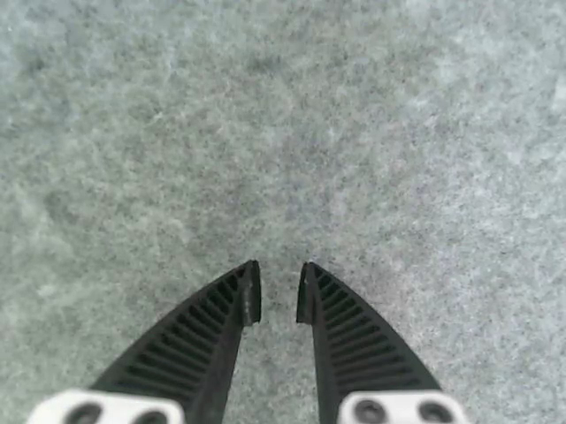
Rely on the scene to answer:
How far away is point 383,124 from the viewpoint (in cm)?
13.1

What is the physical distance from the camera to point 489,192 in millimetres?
136

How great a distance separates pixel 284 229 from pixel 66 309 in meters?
0.070

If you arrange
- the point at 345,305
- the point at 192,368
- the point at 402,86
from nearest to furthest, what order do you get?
the point at 192,368 → the point at 345,305 → the point at 402,86

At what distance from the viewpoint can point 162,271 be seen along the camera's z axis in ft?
0.410

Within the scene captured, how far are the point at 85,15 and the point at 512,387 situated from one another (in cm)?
18.4

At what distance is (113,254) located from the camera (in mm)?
123

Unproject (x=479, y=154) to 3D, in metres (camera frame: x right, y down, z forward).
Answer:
(0.067, -0.018, 0.135)

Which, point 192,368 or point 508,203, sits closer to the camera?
point 192,368

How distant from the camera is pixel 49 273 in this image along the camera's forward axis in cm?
12.0

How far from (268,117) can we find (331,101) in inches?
0.82

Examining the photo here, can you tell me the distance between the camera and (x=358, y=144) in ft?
0.427

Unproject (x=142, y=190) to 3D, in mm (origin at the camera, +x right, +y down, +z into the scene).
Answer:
(-41, -5, 123)

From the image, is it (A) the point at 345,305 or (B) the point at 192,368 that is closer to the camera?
(B) the point at 192,368

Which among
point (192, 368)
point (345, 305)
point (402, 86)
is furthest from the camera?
point (402, 86)

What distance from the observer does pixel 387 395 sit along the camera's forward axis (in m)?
0.074

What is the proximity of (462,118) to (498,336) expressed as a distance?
76mm

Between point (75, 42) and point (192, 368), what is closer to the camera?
point (192, 368)

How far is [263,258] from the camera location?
129mm

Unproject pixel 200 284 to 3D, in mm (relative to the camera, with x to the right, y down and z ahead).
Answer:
(-25, 25, 127)

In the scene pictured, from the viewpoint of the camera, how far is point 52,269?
120 millimetres

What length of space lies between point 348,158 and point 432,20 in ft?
0.171

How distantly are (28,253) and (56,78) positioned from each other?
5.2 centimetres
